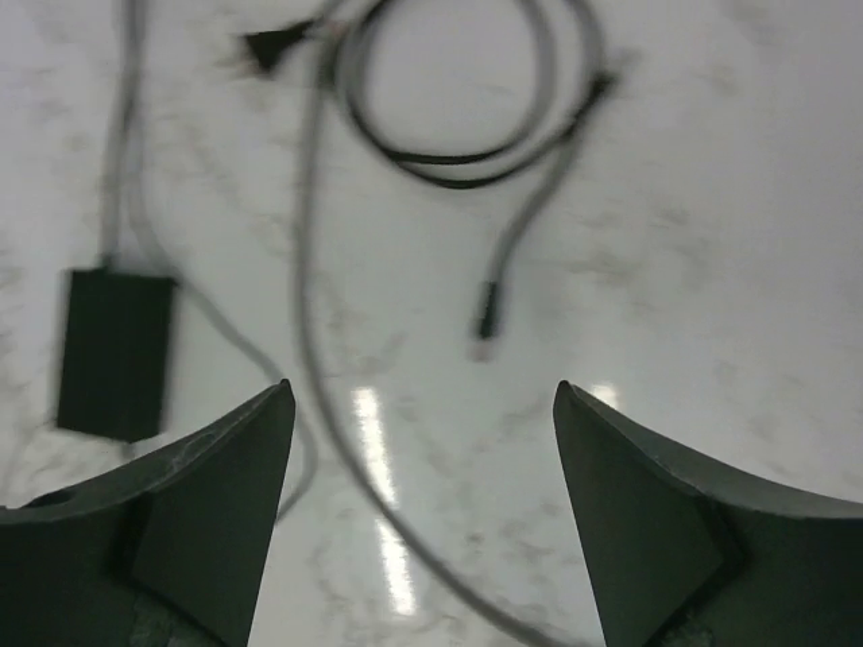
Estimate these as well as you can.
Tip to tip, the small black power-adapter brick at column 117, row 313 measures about 100 millimeters.
